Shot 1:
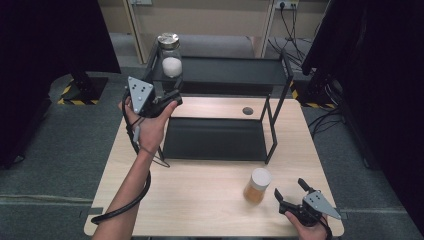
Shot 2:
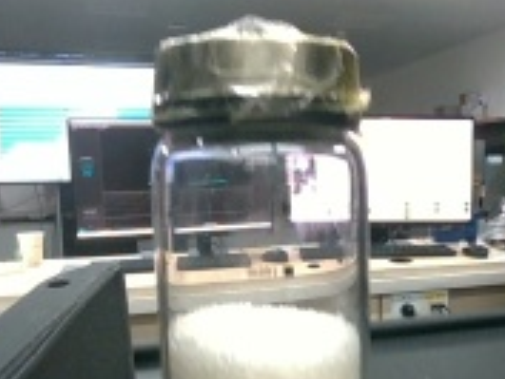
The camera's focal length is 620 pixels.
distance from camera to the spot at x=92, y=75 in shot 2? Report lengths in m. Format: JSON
{"answer_m": 3.55}

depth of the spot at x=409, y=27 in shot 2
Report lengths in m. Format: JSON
{"answer_m": 4.67}

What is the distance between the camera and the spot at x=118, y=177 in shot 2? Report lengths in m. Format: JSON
{"answer_m": 1.88}

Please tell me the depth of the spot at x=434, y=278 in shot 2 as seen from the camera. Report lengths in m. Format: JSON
{"answer_m": 1.54}

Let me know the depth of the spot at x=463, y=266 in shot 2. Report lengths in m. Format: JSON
{"answer_m": 1.64}

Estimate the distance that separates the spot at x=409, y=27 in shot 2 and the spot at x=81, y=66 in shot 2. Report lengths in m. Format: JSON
{"answer_m": 2.45}

